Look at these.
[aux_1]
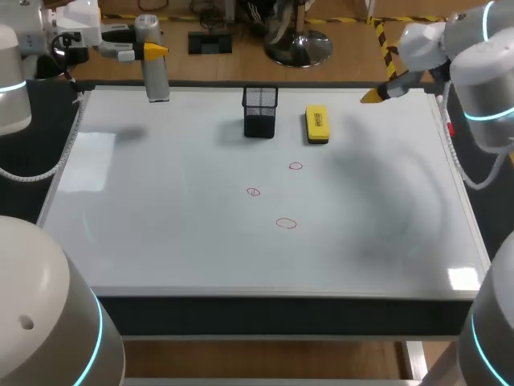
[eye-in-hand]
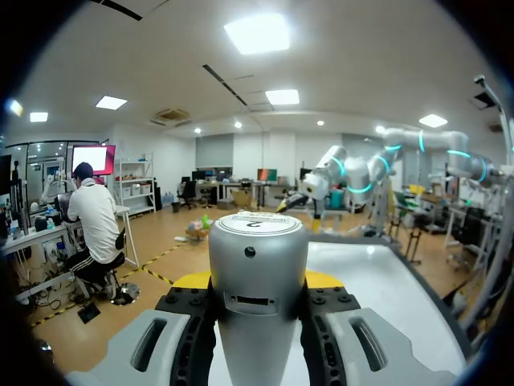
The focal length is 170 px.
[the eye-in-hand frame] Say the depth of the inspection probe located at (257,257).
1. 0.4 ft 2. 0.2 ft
2

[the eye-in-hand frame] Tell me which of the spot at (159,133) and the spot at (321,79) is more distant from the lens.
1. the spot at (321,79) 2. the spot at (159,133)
2

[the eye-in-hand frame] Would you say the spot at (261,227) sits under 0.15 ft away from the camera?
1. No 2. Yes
1

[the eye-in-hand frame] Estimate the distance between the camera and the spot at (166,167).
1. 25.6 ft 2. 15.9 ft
2

